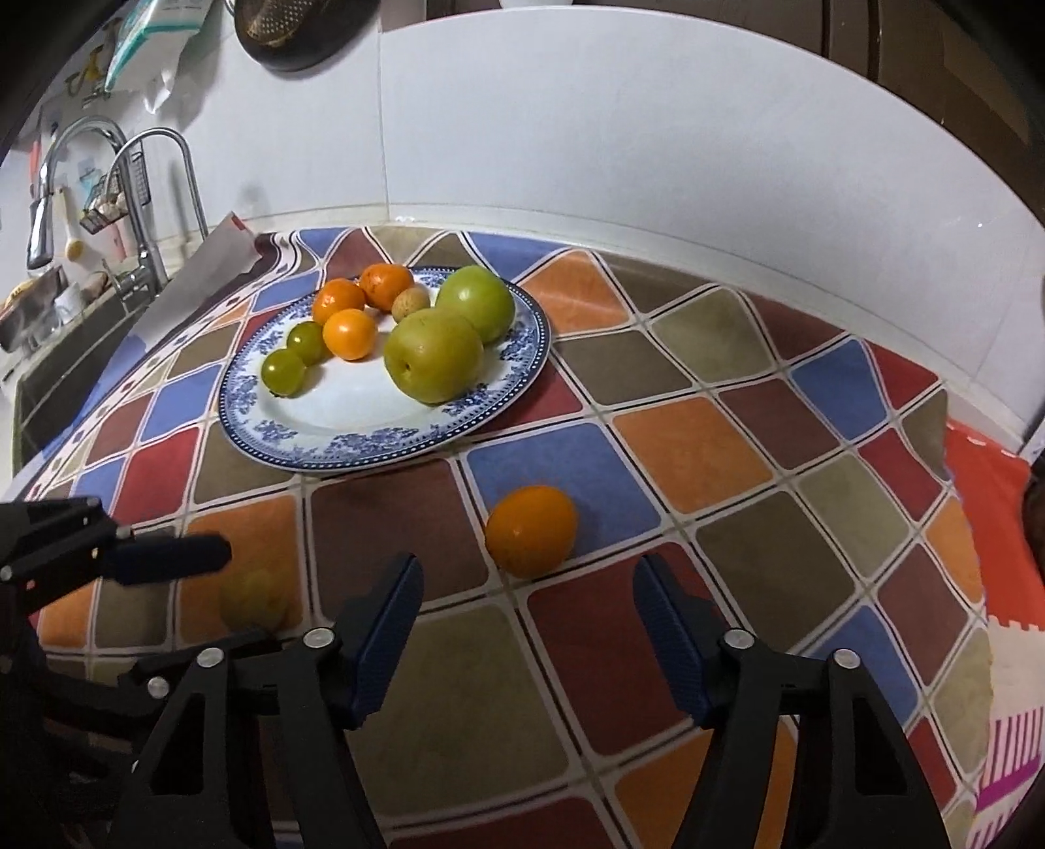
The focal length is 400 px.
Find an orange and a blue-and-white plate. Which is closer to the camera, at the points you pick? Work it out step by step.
Orange: pixel (531, 531), depth: about 13.4 cm
Blue-and-white plate: pixel (350, 420), depth: about 19.7 cm
Comparison: 13.4 < 19.7
Closer to the camera: orange
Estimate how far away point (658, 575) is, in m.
0.100
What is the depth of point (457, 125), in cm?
24.8
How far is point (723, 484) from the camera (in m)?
0.180
